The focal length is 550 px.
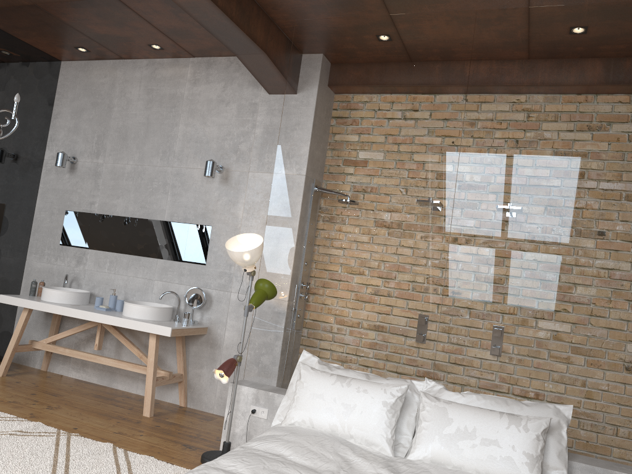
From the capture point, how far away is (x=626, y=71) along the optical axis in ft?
11.4

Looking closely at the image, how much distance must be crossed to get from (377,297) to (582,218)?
56.1 inches

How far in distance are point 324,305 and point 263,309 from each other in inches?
19.4

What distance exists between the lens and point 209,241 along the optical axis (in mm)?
5169

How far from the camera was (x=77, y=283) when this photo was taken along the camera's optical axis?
5.69 meters

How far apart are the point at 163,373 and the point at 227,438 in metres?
1.33

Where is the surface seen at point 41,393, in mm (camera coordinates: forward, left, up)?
(4829, 2426, -1380)

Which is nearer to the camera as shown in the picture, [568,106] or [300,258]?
[568,106]

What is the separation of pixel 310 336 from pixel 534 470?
1.73 m

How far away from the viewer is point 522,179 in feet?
11.9

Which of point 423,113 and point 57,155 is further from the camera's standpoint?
point 57,155

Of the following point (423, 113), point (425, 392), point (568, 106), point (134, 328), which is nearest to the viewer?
point (425, 392)

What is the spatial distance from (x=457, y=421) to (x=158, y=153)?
12.8 ft

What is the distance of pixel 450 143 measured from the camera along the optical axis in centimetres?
382

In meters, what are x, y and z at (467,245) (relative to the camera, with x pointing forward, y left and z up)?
(3.70, -1.02, -0.06)

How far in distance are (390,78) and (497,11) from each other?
33.5 inches

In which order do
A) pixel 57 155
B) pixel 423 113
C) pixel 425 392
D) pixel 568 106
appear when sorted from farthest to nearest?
pixel 57 155
pixel 423 113
pixel 568 106
pixel 425 392

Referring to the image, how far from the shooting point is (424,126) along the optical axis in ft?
12.8

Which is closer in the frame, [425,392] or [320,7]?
[425,392]

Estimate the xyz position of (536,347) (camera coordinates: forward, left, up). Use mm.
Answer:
(3468, -1394, -702)

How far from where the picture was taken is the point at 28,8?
16.1ft

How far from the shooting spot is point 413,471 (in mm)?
2880

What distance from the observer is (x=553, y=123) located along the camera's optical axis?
3.59m
